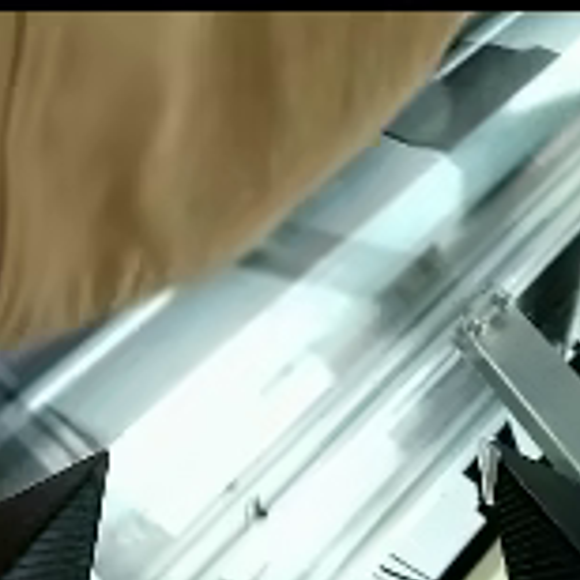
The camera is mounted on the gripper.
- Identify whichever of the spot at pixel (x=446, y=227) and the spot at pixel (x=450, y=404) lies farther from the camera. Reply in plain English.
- Comparing how far the spot at pixel (x=446, y=227) and the spot at pixel (x=450, y=404) are from the camera, the farther is the spot at pixel (x=450, y=404).
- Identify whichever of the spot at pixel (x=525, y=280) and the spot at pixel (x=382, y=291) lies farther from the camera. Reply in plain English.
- Comparing how far the spot at pixel (x=525, y=280) and the spot at pixel (x=382, y=291) are from the camera, the farther is the spot at pixel (x=525, y=280).
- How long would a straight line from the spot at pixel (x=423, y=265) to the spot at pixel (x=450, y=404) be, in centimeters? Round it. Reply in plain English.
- distance from the spot at pixel (x=423, y=265) to the spot at pixel (x=450, y=404) is roughly 11 centimetres
